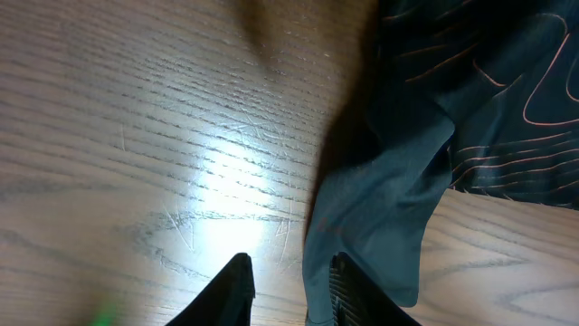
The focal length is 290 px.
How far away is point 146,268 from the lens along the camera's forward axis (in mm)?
190

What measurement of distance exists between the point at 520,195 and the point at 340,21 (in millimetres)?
167

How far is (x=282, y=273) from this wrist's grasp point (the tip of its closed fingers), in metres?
0.120

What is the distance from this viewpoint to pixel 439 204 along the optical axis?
0.630 ft

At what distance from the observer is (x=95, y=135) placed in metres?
0.143

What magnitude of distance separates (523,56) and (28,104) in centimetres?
23.6

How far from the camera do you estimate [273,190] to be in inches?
6.76

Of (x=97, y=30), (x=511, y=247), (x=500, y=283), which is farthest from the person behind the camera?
(x=500, y=283)

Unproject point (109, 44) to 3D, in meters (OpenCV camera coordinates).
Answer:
(-0.079, -0.051, 0.125)

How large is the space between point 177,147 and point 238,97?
0.136 feet

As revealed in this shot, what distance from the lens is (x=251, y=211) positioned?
0.177 meters

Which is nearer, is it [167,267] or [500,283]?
[167,267]

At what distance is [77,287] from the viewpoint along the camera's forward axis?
19.1 centimetres

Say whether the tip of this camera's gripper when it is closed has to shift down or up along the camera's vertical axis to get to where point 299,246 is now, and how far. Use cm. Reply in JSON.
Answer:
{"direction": "down", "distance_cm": 2.2}

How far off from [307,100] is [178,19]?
6.7cm

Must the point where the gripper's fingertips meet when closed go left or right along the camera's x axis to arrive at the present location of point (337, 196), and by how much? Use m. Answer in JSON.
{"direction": "right", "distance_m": 0.028}

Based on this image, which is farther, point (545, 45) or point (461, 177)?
point (461, 177)

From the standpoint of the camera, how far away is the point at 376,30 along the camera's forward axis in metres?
0.135

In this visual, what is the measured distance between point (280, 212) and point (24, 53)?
142mm

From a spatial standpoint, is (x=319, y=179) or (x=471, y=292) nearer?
(x=319, y=179)

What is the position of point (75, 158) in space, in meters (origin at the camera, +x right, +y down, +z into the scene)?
(-0.110, -0.003, 0.148)

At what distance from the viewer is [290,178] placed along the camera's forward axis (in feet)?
0.555

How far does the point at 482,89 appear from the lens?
0.150 meters

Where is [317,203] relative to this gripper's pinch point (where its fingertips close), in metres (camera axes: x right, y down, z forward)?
(0.016, -0.010, 0.081)

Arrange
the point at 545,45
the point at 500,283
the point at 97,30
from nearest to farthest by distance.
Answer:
the point at 97,30, the point at 545,45, the point at 500,283

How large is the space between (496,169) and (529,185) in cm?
3.2

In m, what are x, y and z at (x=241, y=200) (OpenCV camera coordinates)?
(-0.030, 0.022, 0.173)
